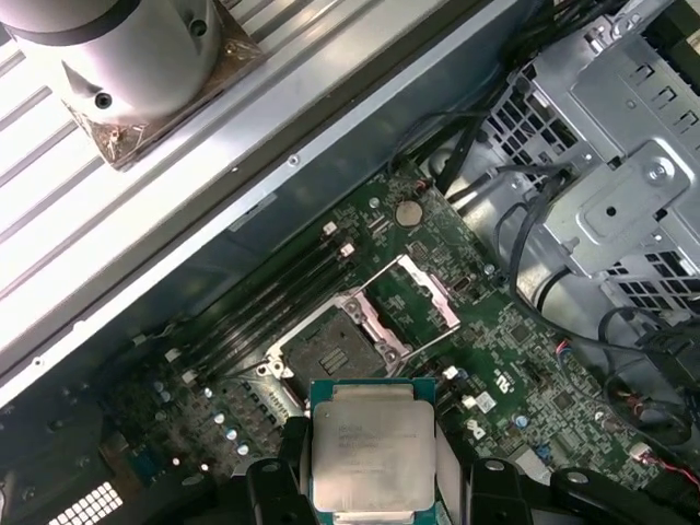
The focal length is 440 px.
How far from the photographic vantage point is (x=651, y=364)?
321mm

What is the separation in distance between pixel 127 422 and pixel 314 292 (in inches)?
6.71

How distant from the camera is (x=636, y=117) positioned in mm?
251

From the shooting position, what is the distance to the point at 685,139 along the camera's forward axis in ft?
0.814

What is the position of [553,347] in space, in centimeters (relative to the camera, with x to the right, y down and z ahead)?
(15.5, 6.0, 32.3)

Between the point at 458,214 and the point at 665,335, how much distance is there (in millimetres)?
154

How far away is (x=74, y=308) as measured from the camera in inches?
7.16

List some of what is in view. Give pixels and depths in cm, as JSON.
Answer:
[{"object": "cpu cover", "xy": [440, 301], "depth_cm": 28.1}]

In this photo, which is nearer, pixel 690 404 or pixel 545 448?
pixel 690 404

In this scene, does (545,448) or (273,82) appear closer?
(545,448)

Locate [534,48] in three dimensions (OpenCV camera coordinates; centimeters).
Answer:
(11.3, -13.3, 26.0)

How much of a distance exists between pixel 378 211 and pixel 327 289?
0.234 feet

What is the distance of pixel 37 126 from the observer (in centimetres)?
36.6

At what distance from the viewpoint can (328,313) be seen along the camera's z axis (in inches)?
12.85

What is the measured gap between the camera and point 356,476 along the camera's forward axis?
15.0 cm

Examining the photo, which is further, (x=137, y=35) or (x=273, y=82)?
(x=273, y=82)

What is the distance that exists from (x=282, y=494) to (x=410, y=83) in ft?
0.553

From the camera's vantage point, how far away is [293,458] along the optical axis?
124 millimetres
